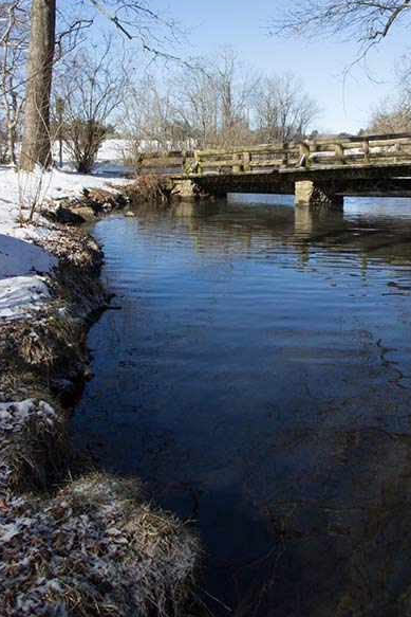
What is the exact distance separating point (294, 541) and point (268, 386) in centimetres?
197

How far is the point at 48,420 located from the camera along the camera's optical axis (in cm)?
351

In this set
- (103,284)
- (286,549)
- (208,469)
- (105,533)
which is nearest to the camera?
(105,533)

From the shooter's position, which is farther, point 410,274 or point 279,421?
point 410,274

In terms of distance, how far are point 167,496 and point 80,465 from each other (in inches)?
19.9

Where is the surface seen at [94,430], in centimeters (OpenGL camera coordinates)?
(-72, -78, -443)

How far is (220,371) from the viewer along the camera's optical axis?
5422 millimetres

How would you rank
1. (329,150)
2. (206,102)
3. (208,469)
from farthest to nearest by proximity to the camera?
(206,102), (329,150), (208,469)

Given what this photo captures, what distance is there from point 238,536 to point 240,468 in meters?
0.65

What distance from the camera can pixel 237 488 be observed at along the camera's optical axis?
363 centimetres

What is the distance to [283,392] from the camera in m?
4.94

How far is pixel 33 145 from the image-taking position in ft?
45.3

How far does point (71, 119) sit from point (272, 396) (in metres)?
21.7

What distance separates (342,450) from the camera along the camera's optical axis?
157 inches

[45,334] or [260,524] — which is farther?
[45,334]

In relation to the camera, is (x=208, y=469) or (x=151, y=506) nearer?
(x=151, y=506)

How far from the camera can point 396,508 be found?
335 centimetres

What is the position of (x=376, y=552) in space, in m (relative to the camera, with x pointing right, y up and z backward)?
(0.78, -1.09, -3.02)

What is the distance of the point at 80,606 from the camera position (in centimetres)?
221

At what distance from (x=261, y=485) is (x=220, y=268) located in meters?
7.00

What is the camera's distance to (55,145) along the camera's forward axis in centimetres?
2799

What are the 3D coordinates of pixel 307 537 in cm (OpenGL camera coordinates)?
(49, -106, -317)

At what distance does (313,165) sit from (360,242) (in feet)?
26.8
